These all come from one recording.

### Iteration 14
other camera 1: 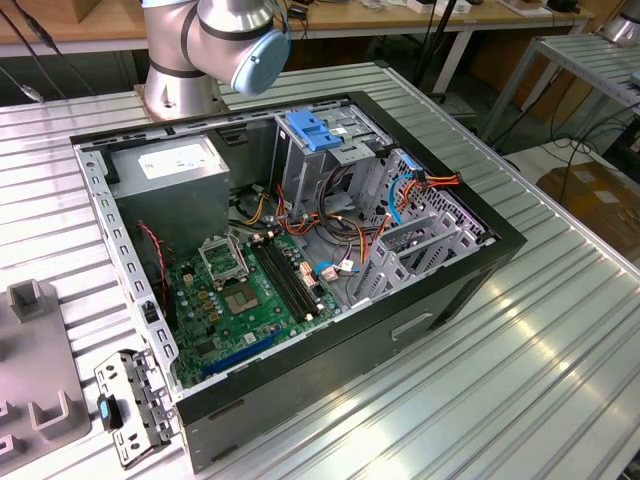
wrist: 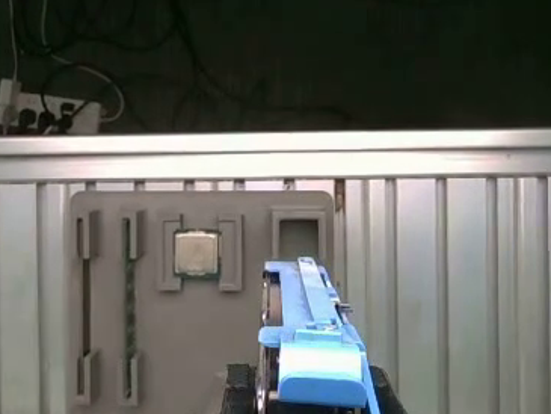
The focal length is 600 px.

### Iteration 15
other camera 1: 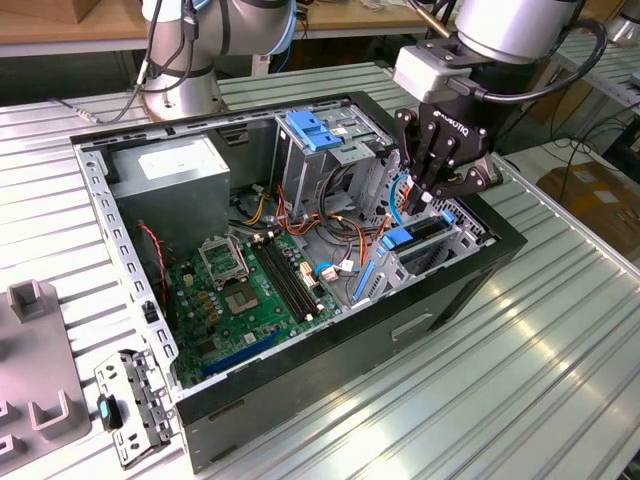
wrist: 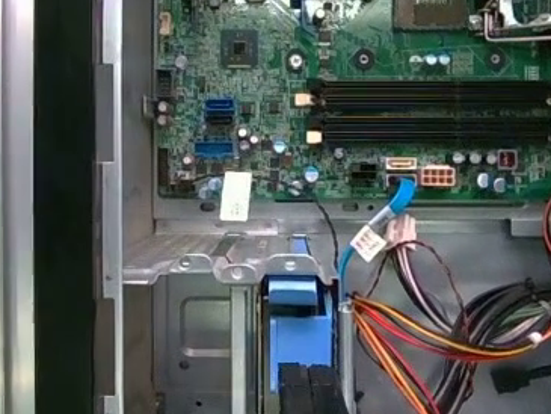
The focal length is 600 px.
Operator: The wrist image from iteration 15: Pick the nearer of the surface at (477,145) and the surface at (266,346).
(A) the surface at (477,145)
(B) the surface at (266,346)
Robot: (B) the surface at (266,346)
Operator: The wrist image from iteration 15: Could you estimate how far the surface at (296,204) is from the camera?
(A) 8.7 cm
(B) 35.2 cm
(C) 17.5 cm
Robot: (B) 35.2 cm
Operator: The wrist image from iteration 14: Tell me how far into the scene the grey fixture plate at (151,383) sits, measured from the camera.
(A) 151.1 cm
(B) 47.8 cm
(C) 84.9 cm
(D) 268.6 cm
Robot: (B) 47.8 cm
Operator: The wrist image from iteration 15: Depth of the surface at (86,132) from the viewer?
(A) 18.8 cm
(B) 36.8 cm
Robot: (A) 18.8 cm
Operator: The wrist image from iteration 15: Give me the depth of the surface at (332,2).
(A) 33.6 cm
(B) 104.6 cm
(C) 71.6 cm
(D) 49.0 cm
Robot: (A) 33.6 cm
